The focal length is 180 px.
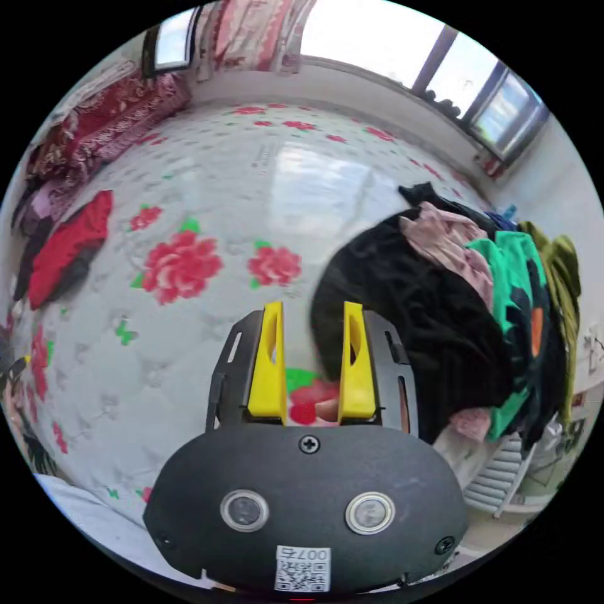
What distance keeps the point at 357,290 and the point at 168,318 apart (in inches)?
11.33

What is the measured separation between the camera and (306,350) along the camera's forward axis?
22.9cm

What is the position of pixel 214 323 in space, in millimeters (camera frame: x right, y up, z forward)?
(-119, -21, 219)

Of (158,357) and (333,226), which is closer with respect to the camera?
(158,357)

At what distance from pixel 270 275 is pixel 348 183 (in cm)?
34.1

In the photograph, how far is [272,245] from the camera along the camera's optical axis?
0.275m

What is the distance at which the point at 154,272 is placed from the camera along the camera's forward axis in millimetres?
224

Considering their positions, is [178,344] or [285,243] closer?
[178,344]

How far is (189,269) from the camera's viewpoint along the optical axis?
0.777 feet

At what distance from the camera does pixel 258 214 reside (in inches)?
11.55

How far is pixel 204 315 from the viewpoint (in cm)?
22.0

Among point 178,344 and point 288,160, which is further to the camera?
point 288,160

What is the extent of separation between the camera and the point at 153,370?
18.0 centimetres

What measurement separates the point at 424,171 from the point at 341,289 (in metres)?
0.885

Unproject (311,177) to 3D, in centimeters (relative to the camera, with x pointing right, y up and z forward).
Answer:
(1.9, 31.7, 36.3)

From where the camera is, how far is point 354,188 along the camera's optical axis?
37.7 cm

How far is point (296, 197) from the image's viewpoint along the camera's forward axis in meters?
0.326

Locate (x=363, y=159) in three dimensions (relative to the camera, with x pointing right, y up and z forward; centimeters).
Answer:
(21.0, 51.4, 46.3)

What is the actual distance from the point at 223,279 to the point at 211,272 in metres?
0.022

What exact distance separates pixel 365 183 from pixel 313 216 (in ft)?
0.783

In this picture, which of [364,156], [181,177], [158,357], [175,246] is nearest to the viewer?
[158,357]

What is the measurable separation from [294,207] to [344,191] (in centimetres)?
15.1

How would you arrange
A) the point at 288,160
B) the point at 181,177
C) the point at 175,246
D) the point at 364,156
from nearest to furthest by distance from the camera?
the point at 175,246
the point at 181,177
the point at 288,160
the point at 364,156
